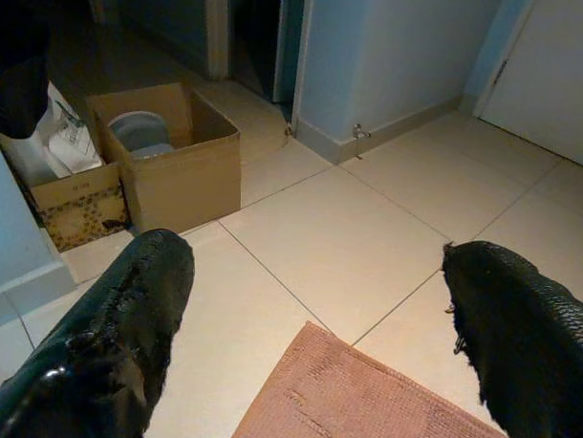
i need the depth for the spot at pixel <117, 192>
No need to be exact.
Approximately 98 centimetres.

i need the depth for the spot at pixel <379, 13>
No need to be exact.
Approximately 107 centimetres.

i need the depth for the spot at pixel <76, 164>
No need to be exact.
Approximately 90 centimetres.

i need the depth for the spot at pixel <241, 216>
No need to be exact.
Approximately 112 centimetres.

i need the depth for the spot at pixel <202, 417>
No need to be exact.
Approximately 73 centimetres.

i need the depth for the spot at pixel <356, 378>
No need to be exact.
Approximately 80 centimetres.

